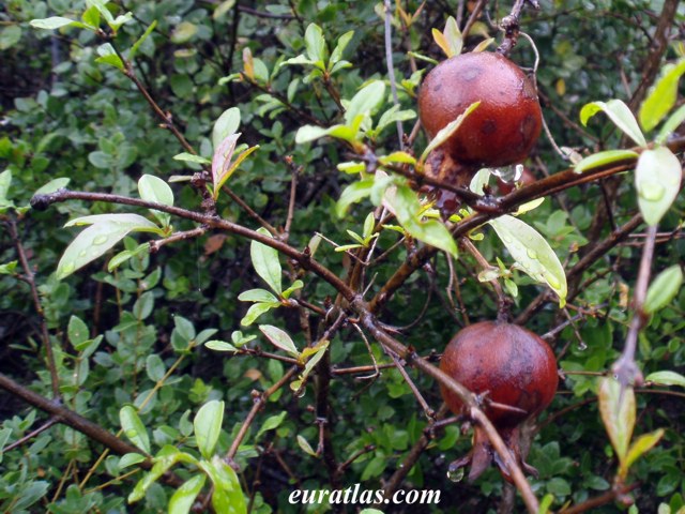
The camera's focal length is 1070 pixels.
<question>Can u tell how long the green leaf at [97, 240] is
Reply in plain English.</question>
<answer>The longest side of the green leaf at [97, 240] is approximately 4.8 centimeters.</answer>
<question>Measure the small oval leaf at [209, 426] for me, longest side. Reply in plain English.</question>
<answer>The longest measurement of the small oval leaf at [209, 426] is around 2.9 centimeters.</answer>
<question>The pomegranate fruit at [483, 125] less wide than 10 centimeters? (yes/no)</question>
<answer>yes</answer>
